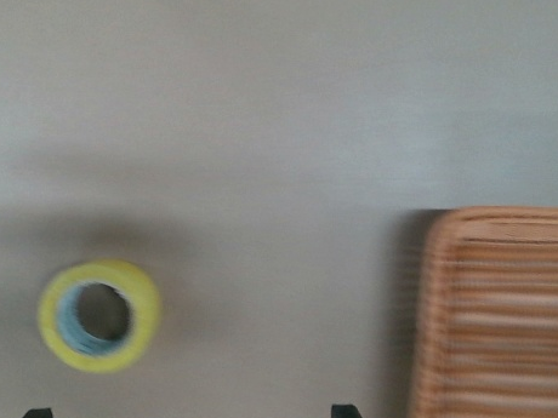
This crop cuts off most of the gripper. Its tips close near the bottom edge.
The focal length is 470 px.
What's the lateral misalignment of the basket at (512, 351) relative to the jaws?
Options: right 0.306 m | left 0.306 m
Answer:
right 0.306 m
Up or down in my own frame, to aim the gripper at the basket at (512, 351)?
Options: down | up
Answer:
down
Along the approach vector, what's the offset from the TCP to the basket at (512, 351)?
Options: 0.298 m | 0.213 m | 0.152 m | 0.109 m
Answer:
0.298 m
